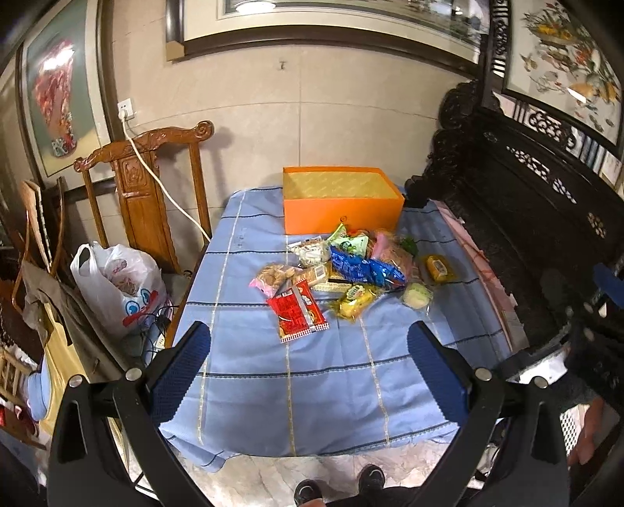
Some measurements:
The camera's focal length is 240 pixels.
[INFO] far object the spot at (309, 381) vs the spot at (417, 247): the spot at (417, 247)
[INFO] the spot at (408, 436) depth: 29.6 cm
[INFO] estimated depth of the spot at (301, 225): 64.0 cm
[INFO] the spot at (197, 241) distance to camera: 101.9 cm
[INFO] the spot at (289, 291) distance from lens: 48.6 cm
[INFO] measured distance the spot at (408, 436) to the spot at (289, 291): 36.6 cm
[INFO] the spot at (223, 122) depth from viewpoint: 67.0 cm
